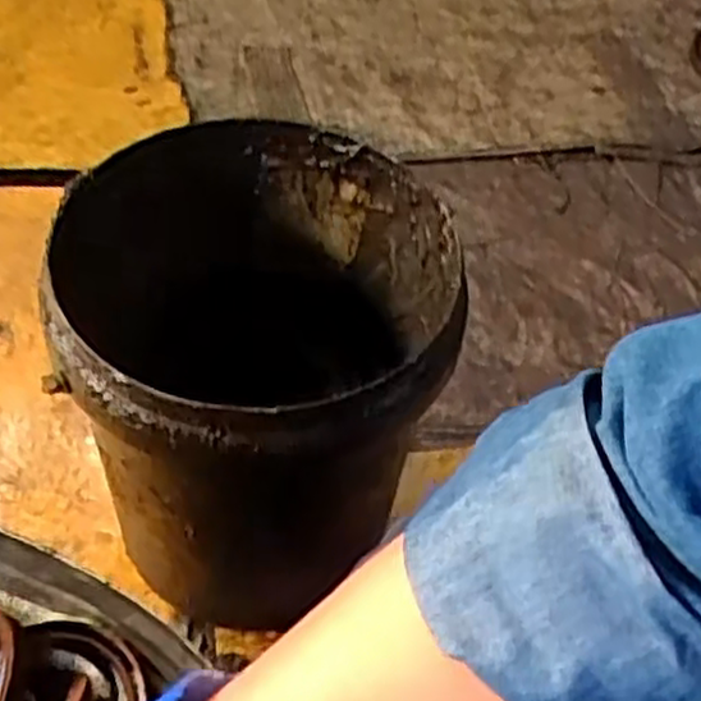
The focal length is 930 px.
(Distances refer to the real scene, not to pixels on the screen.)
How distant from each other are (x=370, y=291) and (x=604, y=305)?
0.37 metres

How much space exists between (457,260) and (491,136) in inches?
19.17

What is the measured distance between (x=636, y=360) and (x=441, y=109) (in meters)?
0.83

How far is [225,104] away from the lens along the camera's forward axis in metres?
1.10

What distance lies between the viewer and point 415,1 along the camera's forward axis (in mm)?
1180

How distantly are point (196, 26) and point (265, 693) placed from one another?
1.01m

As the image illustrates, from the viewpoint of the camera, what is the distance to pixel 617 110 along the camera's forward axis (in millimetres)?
1163

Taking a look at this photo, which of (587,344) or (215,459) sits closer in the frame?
(215,459)

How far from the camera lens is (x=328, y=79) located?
1085mm

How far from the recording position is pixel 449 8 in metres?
1.18

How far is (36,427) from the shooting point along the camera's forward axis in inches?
34.31

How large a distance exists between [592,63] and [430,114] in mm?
263

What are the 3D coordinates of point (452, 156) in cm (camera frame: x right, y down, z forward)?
(11.6, -22.0, 105.6)

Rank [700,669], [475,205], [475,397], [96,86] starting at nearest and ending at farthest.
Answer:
1. [700,669]
2. [475,397]
3. [475,205]
4. [96,86]

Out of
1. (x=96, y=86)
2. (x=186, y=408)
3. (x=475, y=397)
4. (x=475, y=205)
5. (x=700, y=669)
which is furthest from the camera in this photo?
(x=96, y=86)

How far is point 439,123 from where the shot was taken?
3.454 feet

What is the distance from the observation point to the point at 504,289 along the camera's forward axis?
3.267 feet

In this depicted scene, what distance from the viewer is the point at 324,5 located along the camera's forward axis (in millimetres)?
1144

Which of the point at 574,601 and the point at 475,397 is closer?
the point at 574,601

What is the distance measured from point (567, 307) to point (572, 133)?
0.816 feet

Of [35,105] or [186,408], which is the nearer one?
[186,408]

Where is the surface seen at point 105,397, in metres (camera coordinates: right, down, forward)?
(-0.151, 0.029, 0.568)

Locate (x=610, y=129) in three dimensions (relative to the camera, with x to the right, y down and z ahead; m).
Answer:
(0.319, -0.270, 1.140)
